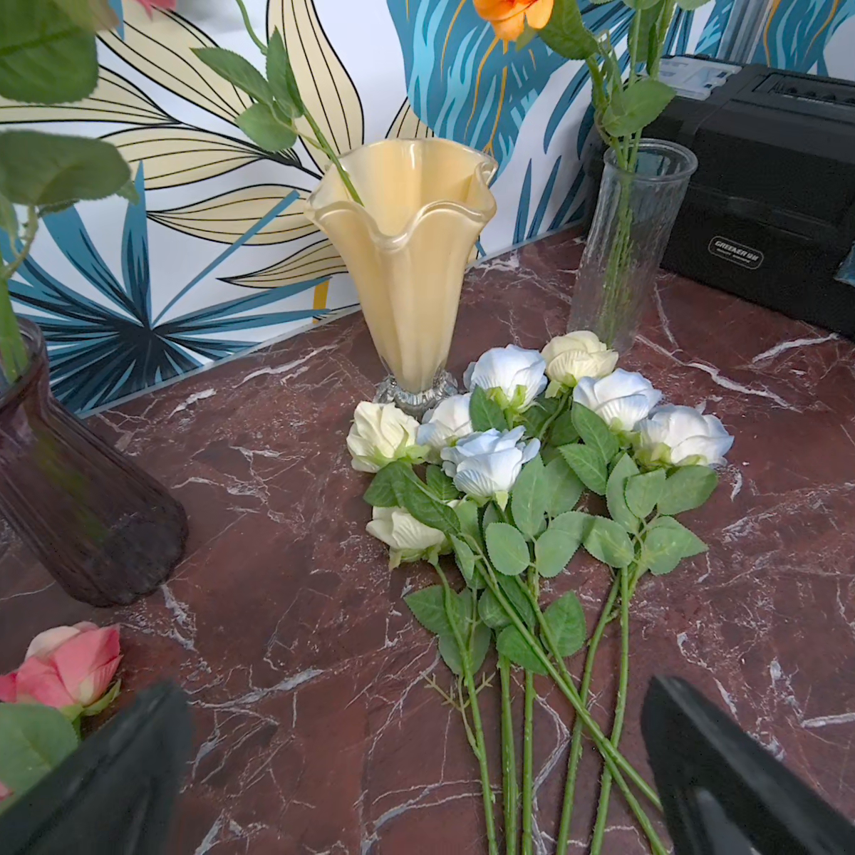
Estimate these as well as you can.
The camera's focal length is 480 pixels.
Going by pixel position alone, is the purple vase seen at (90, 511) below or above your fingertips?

Above

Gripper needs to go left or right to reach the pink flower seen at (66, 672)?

left

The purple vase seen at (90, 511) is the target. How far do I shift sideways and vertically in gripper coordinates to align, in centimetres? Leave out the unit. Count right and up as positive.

[-22.9, -11.6]

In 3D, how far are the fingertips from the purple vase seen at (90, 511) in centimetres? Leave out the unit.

33.4

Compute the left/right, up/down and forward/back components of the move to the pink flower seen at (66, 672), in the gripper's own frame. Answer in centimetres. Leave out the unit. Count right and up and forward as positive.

[-24.0, -20.3, 16.1]

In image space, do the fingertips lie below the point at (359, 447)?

Yes

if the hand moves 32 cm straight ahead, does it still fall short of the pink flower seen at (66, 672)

No

